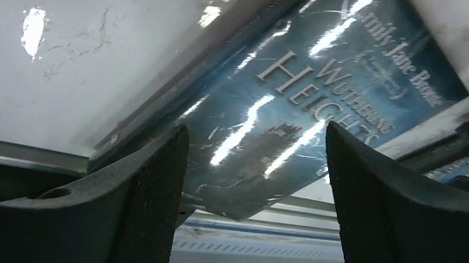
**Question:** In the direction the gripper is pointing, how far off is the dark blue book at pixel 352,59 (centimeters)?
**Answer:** I'd say 4.6 centimeters.

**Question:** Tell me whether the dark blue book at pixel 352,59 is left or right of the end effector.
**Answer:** The answer is right.

